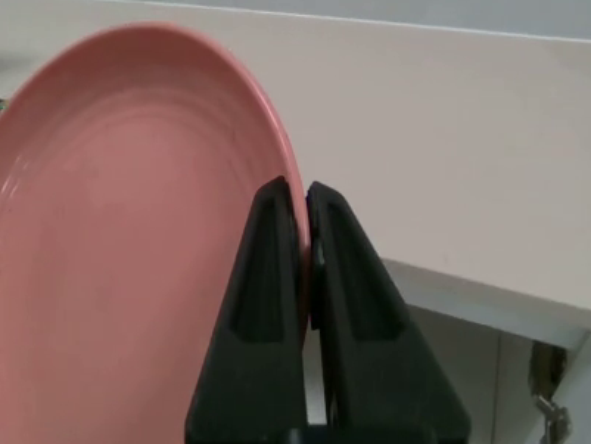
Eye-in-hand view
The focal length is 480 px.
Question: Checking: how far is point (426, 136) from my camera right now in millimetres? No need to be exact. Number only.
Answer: 502

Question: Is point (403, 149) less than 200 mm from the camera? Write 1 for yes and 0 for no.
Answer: 0

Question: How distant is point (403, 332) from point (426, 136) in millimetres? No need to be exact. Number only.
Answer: 449

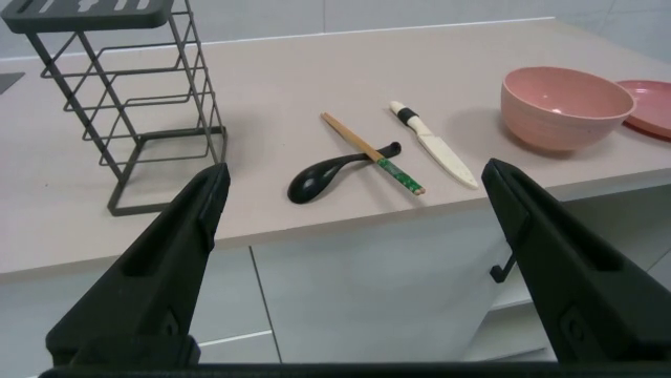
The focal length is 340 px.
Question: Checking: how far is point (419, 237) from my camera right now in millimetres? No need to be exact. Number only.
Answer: 428

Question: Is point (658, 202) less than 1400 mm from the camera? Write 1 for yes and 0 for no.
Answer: 1

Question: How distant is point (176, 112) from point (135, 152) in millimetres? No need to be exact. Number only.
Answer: 114

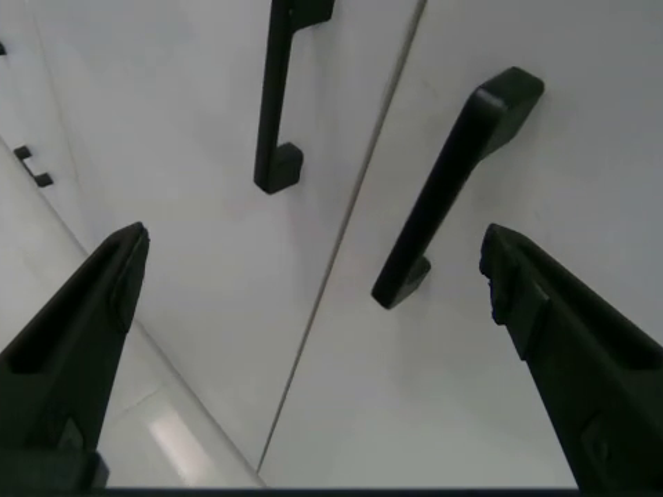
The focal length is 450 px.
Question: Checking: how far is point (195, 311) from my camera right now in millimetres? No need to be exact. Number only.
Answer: 446

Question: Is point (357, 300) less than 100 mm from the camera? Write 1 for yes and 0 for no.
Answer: 0

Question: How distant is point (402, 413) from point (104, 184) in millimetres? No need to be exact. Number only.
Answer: 421

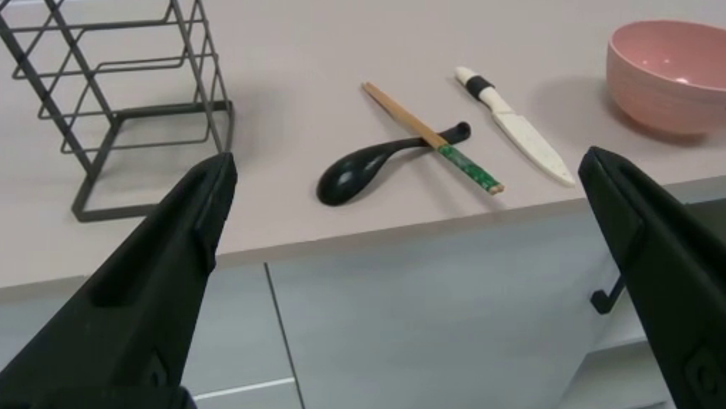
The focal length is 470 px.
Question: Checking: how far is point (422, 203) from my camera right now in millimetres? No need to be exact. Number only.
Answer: 383

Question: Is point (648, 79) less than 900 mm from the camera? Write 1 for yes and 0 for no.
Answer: 1

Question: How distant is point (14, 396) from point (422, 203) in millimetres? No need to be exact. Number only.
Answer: 332

